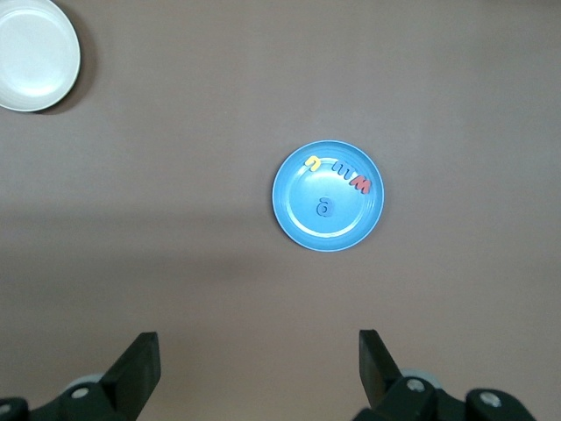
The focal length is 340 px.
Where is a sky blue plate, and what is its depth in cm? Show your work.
Pixel: (328, 186)
Edges: (328, 140), (328, 251)
Size in pixels = 251 − 140 = 111 px
Actual size ≈ 19.7 cm
Depth = focal length × actual size / size in pixels = 340 × 19.7 / 111 = 60.3 cm
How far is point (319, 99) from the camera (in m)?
0.608
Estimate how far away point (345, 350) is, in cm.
65.1
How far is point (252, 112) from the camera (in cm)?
61.0
